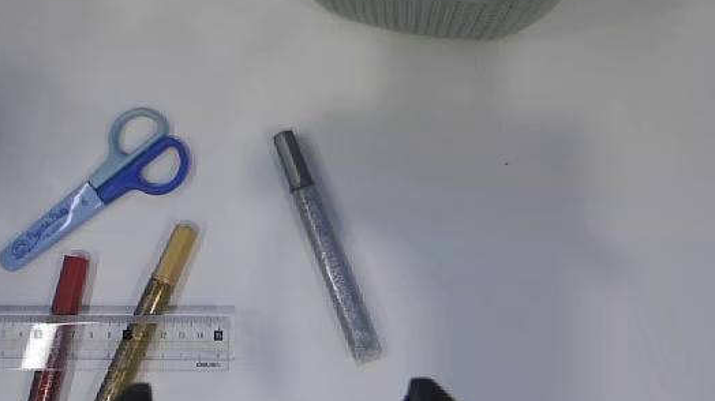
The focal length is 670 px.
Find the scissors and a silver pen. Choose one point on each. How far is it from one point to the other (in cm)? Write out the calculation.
Scissors: pixel (119, 175), depth: about 37.6 cm
Silver pen: pixel (355, 322), depth: about 34.5 cm
Difference in the image plane: about 15.2 cm
Depth difference = 37.6 - 34.5 = 3.1 cm
Straight-line distance = sqrt(difference in the image plane^2 + depth difference^2) = sqrt(15.2^2 + 3.1^2) = 15.5 cm
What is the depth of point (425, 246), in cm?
35.3
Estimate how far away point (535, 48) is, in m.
0.353
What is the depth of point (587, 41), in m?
0.350
